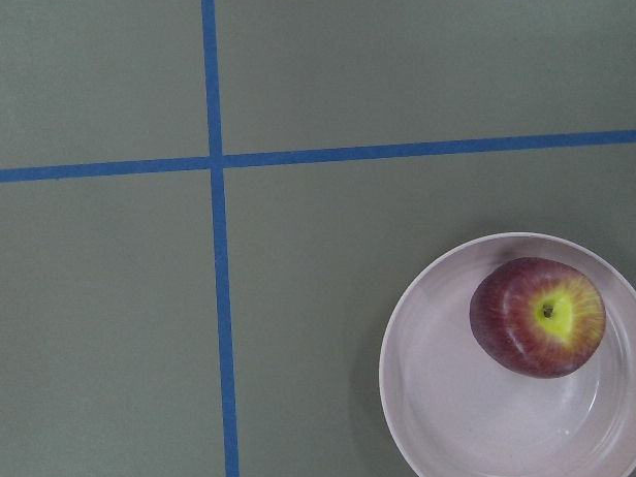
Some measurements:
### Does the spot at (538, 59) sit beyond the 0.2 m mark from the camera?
yep

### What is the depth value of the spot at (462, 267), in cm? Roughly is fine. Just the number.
35

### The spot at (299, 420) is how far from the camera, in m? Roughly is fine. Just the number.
0.36

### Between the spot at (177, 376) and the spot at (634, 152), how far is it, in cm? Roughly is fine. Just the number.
39

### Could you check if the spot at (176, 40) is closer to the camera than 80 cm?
yep

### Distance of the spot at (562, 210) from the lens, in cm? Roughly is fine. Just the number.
37

